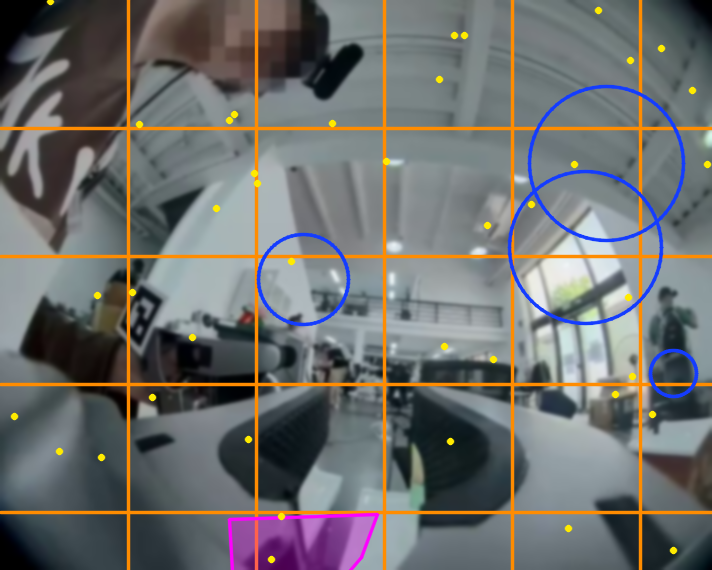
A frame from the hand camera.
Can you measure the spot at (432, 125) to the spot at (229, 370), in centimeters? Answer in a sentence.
The straight-line distance between the spot at (432, 125) and the spot at (229, 370) is 171 centimeters.
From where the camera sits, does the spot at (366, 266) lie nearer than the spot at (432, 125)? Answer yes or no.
No.
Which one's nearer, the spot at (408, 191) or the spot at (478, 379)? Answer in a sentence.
The spot at (408, 191) and the spot at (478, 379) differ in depth, and the closer of them is the spot at (478, 379).
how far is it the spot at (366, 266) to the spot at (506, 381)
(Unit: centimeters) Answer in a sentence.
As the crow flies, the spot at (366, 266) to the spot at (506, 381) is 658 centimeters.
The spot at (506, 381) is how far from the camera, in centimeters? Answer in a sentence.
The camera sees the spot at (506, 381) at a depth of 67 centimeters.
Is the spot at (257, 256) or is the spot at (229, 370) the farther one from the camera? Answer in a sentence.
Comparing how far the spot at (257, 256) and the spot at (229, 370) are from the camera, the farther is the spot at (257, 256).
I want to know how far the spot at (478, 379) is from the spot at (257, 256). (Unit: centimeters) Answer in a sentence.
Measured in 3D, the distance from the spot at (478, 379) to the spot at (257, 256) is 280 centimeters.
